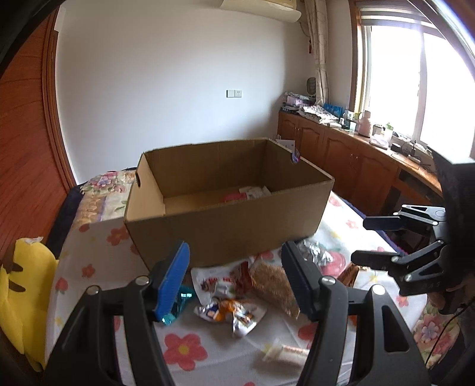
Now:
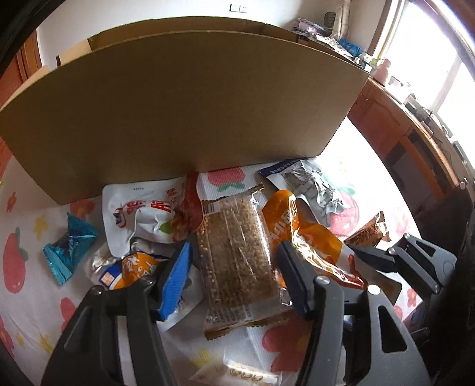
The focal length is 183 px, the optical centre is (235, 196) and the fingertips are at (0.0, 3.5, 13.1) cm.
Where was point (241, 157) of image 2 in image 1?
[269, 244]
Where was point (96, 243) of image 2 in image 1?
[194, 299]
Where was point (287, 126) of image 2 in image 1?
[292, 225]
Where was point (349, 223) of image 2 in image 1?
[339, 267]
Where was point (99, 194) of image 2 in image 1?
[189, 273]
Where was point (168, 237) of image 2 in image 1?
[233, 296]
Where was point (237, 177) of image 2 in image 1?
[269, 256]
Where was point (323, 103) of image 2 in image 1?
[310, 210]
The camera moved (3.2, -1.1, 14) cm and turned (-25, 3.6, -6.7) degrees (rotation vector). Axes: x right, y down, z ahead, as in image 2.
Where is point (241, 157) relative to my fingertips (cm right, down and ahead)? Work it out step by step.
In image 1: (269, 244)
Lens distortion: too large to triangulate
Depth: about 16.3 cm
Right of the camera = (x - centre x) * depth / focal length = (241 - 235) * 16.3 / 183 = 0.5 cm
Down from the camera = (y - centre y) * depth / focal length = (157 - 196) * 16.3 / 183 = -3.5 cm
Offset = (right, down, depth) - fingertips = (0.5, -3.5, 16.3) - (0.0, 3.5, 13.1) = (0.5, -7.0, 3.2) cm
If I closed now, would that point be between the fingertips? no
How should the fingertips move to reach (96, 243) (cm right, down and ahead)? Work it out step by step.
In image 1: (194, 299)
Lens distortion: too large to triangulate
Depth: about 11.5 cm
Right of the camera: about -11.6 cm
Down from the camera: about 3.9 cm
Offset = (right, down, depth) - fingertips = (-11.6, 3.9, 11.5) - (0.0, 3.5, 13.1) = (-11.6, 0.4, -1.6) cm
If I closed now, would that point be between the fingertips? no
